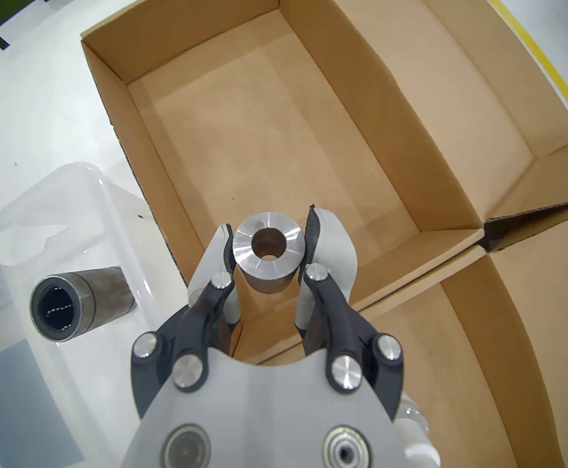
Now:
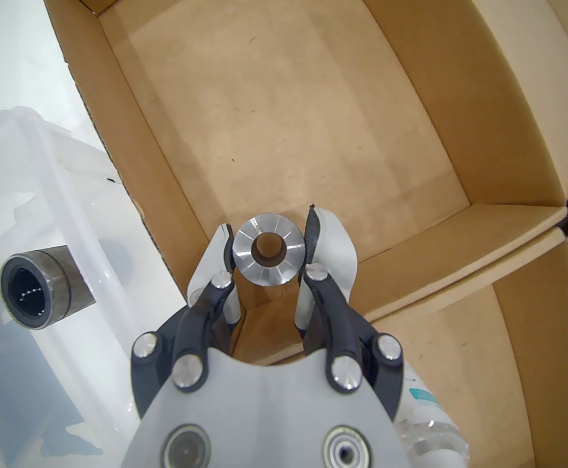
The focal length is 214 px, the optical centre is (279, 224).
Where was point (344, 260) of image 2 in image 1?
moved
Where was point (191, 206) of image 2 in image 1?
[197, 236]
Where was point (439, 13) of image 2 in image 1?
[380, 98]
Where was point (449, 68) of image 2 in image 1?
[390, 134]
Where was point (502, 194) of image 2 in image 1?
[439, 222]
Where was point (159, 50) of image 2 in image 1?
[177, 116]
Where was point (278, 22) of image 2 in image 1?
[269, 100]
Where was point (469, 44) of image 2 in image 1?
[400, 119]
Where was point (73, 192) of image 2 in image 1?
[121, 220]
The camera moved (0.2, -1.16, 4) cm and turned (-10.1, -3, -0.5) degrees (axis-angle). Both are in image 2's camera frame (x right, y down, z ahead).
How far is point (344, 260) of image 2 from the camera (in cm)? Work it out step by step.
Same point in image 1: it moved, so can't triangulate
Depth by eye ≈ 10.0 cm
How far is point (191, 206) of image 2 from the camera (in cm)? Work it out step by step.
Same point in image 1: (197, 236)
Lens distortion: small
Without the rotation = (197, 236) rotated by (10.1, 3, 0.5) degrees = (209, 198)
Disparity in x = 209 - 191 = 18 px
Pixels from centre = 209 - 279 = -70 px
Depth = (focal length · move right - pixels from centre · move ahead) / disparity = (214 · 0.2 - (-70) · 4) / 18 = (42.8 - (-280)) / 18 = 322.8 / 18 = 17.9 cm
